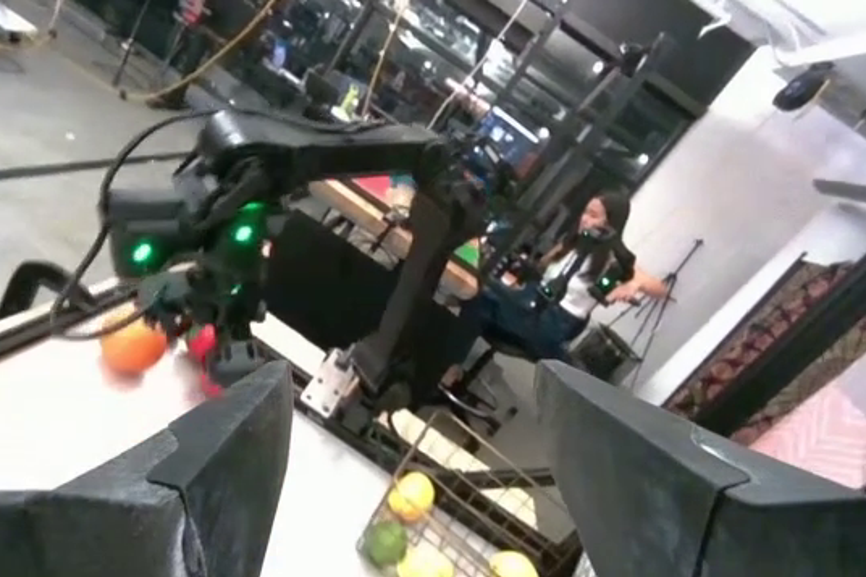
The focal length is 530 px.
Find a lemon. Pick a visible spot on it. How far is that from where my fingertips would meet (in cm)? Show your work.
Where the fingertips would meet: pixel (414, 387), depth ≈ 11.0 cm
Lemon: pixel (412, 495), depth ≈ 63.3 cm
Forward = object depth - fingertip depth = 63.3 - 11.0 = 52.3 cm
Right of the fingertips ≈ 4.7 cm
Down from the fingertips ≈ 22.2 cm
Straight-line distance = √(forward² + right² + down²) = √(52.3² + 4.7² + 22.2²) = 57.0 cm
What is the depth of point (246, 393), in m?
0.09
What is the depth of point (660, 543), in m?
0.07
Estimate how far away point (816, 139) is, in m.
3.96
